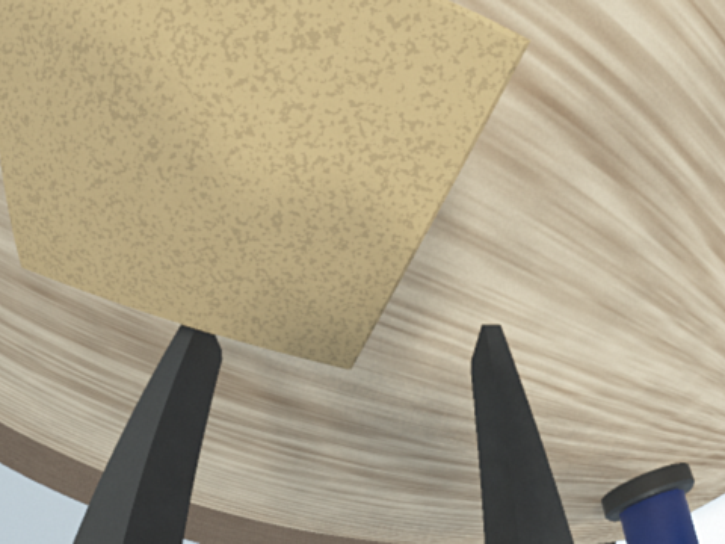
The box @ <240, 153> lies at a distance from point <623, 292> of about 0.142 metres.
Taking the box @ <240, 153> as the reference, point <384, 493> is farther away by 0.211 metres.
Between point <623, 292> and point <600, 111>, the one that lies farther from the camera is point <623, 292>.
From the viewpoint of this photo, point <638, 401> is 0.185 metres away.
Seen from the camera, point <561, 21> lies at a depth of 0.080 metres.
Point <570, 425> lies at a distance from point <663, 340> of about 0.073 metres.
